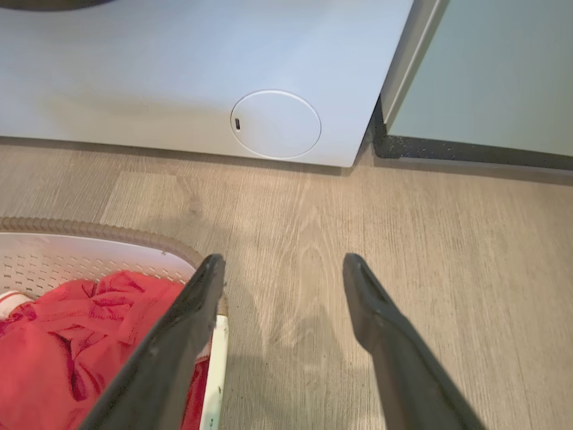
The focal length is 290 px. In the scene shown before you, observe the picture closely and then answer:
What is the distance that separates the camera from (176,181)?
1.424 ft

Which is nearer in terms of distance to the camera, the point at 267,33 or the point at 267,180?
the point at 267,33

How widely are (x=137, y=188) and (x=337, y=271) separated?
1.014ft

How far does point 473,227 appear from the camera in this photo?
431 millimetres

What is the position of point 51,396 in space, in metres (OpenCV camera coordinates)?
(-0.205, 0.158, 0.242)

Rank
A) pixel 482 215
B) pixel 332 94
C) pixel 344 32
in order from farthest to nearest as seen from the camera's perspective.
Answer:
pixel 482 215, pixel 332 94, pixel 344 32

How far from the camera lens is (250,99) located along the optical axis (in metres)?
0.32

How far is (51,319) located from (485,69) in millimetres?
490

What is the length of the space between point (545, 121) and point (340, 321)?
1.116ft

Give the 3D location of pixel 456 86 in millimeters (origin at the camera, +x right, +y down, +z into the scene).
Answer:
(179, -135, 309)

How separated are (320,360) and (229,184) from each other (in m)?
0.27

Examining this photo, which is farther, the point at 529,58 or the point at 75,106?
the point at 75,106

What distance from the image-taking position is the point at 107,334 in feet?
0.85

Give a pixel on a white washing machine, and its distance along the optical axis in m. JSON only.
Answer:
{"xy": [138, 71], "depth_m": 0.301}

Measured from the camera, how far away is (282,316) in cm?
35.5

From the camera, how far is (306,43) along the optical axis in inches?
10.41

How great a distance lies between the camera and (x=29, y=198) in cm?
40.9

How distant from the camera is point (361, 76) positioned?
29.2cm
